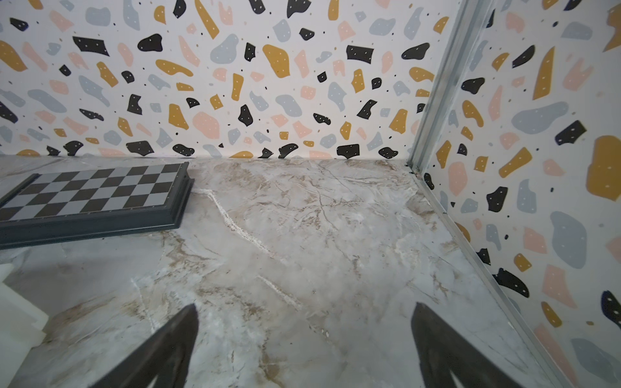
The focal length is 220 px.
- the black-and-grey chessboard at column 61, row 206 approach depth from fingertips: 21.3 cm.
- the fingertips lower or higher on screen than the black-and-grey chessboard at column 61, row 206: Lower.
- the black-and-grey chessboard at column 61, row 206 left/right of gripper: Left.
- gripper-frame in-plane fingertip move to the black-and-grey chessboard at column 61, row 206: Left: 34.8 cm; down: 7.1 cm.
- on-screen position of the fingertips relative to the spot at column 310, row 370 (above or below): Above.
